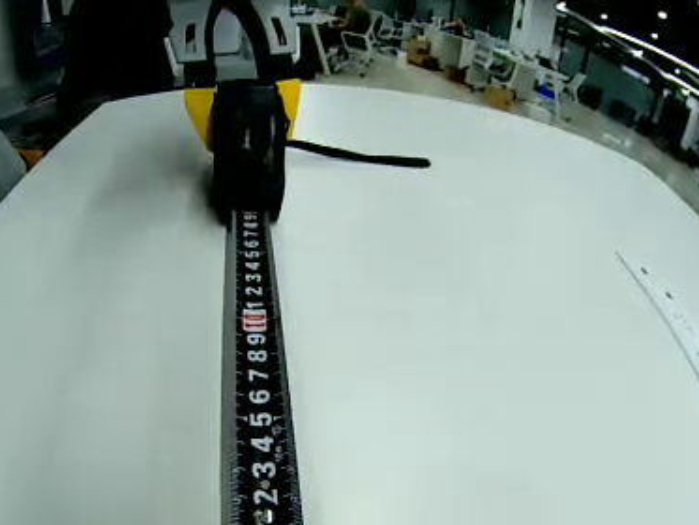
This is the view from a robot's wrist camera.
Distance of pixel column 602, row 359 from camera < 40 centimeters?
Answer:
yes
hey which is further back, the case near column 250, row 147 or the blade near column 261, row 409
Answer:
the case
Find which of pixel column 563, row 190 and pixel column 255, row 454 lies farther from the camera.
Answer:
pixel column 563, row 190
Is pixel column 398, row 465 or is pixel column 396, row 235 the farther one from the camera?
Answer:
pixel column 396, row 235
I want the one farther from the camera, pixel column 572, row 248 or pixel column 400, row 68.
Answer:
pixel column 400, row 68
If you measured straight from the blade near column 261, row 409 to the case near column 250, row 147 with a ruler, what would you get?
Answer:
15.7 centimeters
